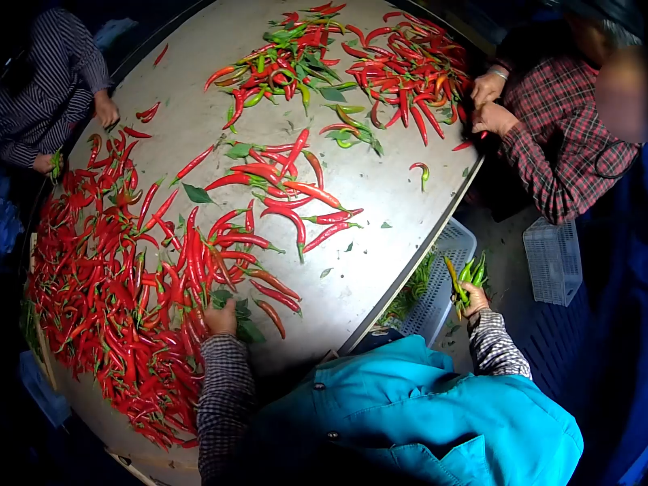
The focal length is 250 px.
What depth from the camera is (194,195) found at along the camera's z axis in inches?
21.28

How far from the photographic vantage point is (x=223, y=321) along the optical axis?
472 mm

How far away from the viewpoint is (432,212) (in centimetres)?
56.6

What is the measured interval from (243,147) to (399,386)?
21.88 inches

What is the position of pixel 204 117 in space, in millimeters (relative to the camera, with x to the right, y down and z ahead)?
(-326, -335, 553)

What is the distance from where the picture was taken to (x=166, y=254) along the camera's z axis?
53.1cm

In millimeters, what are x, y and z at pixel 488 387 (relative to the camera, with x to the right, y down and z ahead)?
(151, 135, 164)

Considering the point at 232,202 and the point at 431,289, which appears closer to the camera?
the point at 232,202

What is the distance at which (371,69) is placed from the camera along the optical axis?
0.555 m

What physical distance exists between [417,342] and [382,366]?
0.274 metres

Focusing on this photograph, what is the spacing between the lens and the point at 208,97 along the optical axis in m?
0.553

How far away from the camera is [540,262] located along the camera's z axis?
1.269m

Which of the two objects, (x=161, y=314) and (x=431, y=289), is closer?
(x=161, y=314)

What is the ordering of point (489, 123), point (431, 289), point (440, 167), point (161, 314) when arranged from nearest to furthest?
point (489, 123)
point (161, 314)
point (440, 167)
point (431, 289)

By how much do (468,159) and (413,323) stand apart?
0.868 m

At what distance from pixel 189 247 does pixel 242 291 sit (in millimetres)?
161

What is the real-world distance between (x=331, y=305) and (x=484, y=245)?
128.9 cm

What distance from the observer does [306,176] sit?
56.1cm

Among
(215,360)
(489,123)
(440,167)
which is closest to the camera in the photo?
(215,360)

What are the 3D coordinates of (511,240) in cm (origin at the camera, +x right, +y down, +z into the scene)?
(134.6, -2.2, 142.2)

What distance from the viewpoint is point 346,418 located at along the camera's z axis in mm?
200

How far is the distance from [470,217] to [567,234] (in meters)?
0.899

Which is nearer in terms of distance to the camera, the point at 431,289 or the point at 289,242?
the point at 289,242
